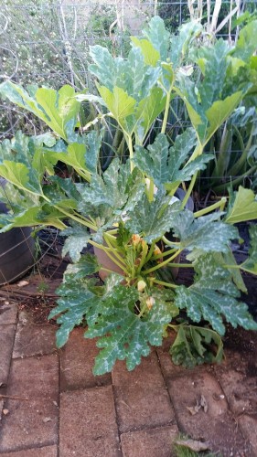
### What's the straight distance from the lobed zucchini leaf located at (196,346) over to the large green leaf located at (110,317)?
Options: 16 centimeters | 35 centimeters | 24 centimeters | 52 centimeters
24 centimeters

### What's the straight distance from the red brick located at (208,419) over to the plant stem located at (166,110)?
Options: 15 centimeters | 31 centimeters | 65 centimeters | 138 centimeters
65 centimeters

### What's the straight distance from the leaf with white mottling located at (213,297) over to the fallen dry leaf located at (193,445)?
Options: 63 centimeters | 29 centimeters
29 centimeters

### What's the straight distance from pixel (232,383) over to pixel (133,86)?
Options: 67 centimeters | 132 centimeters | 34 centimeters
67 centimeters

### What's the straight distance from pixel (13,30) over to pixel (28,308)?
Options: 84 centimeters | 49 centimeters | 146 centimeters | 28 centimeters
84 centimeters

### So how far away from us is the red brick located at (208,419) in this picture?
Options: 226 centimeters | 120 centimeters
120 centimeters

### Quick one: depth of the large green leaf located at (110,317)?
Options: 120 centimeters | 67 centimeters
120 centimeters

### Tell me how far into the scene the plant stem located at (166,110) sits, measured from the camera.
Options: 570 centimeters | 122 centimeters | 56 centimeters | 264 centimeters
122 centimeters

